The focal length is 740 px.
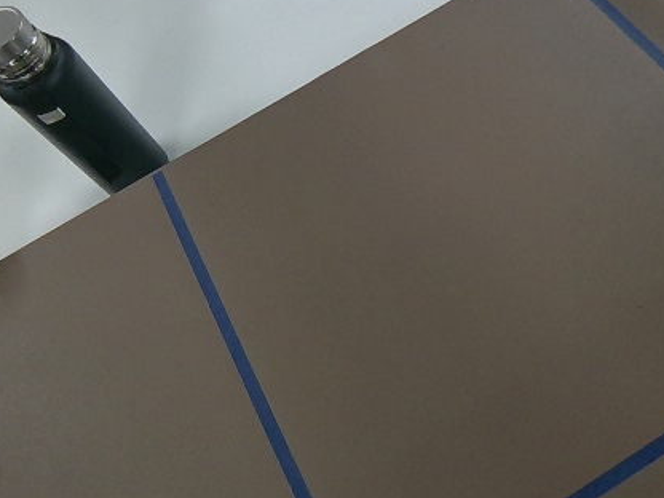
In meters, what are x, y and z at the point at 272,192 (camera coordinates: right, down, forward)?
(-0.048, -0.046, 0.611)

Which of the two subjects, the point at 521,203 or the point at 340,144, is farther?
the point at 340,144

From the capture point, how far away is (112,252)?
62.8 cm

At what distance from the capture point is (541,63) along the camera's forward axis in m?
0.593

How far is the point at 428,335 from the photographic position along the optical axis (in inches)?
20.63

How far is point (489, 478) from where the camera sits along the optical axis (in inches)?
18.62

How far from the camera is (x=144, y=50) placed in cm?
87.7

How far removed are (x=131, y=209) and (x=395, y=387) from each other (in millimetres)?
277

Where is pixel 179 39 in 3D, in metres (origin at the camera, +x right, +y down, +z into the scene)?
(-0.176, -0.243, 0.869)

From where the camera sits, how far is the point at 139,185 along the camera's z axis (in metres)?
0.651

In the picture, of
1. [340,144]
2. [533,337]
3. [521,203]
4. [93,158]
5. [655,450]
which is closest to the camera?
[655,450]

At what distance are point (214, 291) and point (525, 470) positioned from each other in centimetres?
26.6

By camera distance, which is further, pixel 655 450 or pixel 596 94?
pixel 596 94

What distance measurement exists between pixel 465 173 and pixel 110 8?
22.23 inches

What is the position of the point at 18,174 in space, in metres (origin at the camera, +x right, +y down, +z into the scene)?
(-0.342, -0.082, 0.847)

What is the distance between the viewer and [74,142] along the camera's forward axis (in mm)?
687

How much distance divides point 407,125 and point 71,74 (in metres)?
0.289

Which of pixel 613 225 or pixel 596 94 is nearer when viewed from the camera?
pixel 613 225

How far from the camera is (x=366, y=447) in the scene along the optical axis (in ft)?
1.653

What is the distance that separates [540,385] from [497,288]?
0.075 metres

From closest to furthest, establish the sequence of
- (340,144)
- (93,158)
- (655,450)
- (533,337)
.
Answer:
1. (655,450)
2. (533,337)
3. (340,144)
4. (93,158)

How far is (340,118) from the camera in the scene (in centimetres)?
62.3

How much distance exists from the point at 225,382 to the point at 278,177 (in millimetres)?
170
